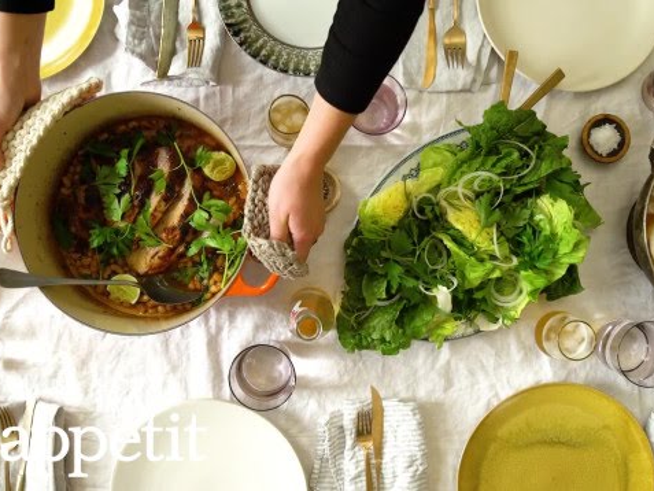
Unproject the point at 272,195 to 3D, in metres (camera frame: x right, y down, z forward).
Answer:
(-0.07, -0.07, 0.80)

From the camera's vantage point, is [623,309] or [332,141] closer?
[332,141]

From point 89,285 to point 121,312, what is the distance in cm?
7

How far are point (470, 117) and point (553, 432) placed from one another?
561 mm

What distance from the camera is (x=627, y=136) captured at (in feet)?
3.47

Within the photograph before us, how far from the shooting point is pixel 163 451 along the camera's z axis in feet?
3.30

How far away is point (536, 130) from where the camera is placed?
3.14 ft

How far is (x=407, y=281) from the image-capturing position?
3.12ft

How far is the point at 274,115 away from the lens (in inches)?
40.9

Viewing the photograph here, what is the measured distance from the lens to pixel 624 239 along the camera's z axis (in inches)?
42.5

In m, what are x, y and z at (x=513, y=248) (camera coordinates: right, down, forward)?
(0.29, 0.01, 0.96)

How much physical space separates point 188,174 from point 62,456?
1.69ft

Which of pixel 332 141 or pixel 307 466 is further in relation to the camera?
pixel 307 466

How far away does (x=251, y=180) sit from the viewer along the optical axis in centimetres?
83

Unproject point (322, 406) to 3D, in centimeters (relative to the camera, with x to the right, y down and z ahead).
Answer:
(-1, 27, 104)

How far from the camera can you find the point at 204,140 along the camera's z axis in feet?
3.15

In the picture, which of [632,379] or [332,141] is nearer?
[332,141]

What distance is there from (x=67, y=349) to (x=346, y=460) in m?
0.51

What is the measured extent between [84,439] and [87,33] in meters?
0.69

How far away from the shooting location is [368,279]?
97 centimetres

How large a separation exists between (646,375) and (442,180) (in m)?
0.49
